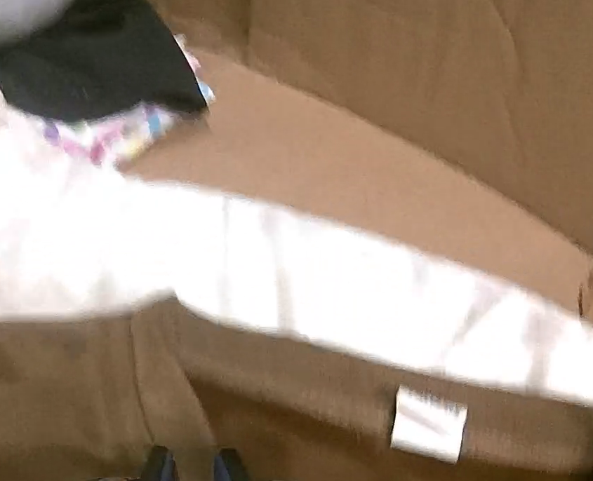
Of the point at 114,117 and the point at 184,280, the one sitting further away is the point at 114,117.
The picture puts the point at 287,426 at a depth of 168 mm.
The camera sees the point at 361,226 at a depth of 276 mm.
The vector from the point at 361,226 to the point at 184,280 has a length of 107 mm.
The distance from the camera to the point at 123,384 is 172 mm.
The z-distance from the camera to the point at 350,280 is 219 mm.
